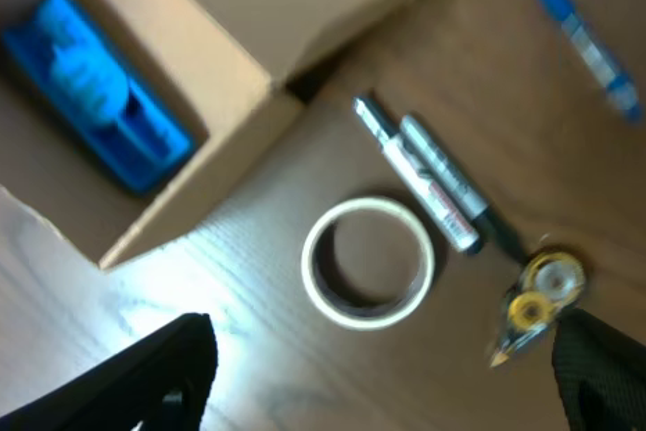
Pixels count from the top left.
the blue tape dispenser at pixel column 132, row 133 measured width (cm): 5.4
